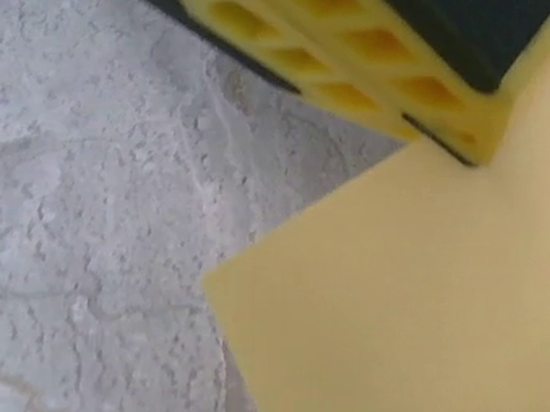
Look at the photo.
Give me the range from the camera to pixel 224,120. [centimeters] 20.1
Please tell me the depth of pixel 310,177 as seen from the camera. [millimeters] 194
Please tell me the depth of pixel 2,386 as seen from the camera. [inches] 6.1
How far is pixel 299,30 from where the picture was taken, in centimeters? 9.3
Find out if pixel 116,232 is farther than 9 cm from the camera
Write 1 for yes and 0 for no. 1
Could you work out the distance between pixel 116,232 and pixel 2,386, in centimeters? 4.7
